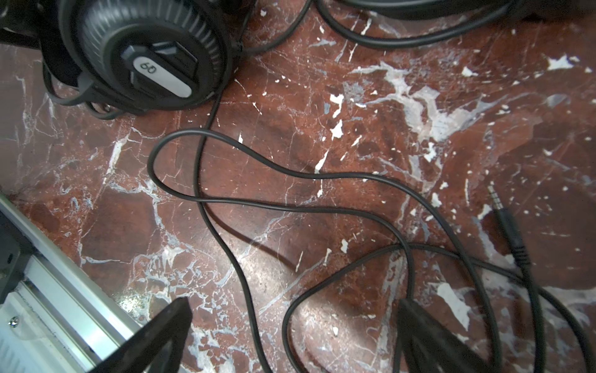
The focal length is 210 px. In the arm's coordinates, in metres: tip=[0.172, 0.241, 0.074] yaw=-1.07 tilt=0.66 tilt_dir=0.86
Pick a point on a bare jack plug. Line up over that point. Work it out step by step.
Bare jack plug: at (503, 216)
Spot straight below the gripper: (311, 272)
Gap right in the image ≈ 0.118 m
Gap up in the image ≈ 0.038 m
Image right, in the arm's axes = (cos(yaw), sin(yaw)) = (cos(-1.07), sin(-1.07)) = (0.480, -0.877)
Image up, in the arm's axes = (-sin(yaw), cos(yaw)) = (0.877, 0.480)
Move = gap right × image right + gap up × image up = 0.118 × (0.480, -0.877) + 0.038 × (0.877, 0.480) = (0.090, -0.085) m
Target = tip + move = (0.172, 0.241) + (0.090, -0.085) = (0.262, 0.156) m
Length of the move = √(0.090² + (-0.085)²) = 0.124 m
Lined up before moving (within 0.02 m)? 0.124 ≥ 0.02, so no
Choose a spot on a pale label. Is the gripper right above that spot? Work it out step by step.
Pale label: at (161, 75)
Spot straight below the gripper: (311, 272)
Gap right in the image ≈ -0.089 m
Gap up in the image ≈ 0.127 m
Image right, in the arm's axes = (cos(yaw), sin(yaw)) = (cos(-1.07), sin(-1.07)) = (0.480, -0.877)
Image up, in the arm's axes = (-sin(yaw), cos(yaw)) = (0.877, 0.480)
Move = gap right × image right + gap up × image up = -0.089 × (0.480, -0.877) + 0.127 × (0.877, 0.480) = (0.069, 0.139) m
Target = tip + move = (0.172, 0.241) + (0.069, 0.139) = (0.241, 0.380) m
Length of the move = √(0.069² + 0.139²) = 0.155 m
Lined up (within 0.02 m)? 0.155 ≥ 0.02, so no
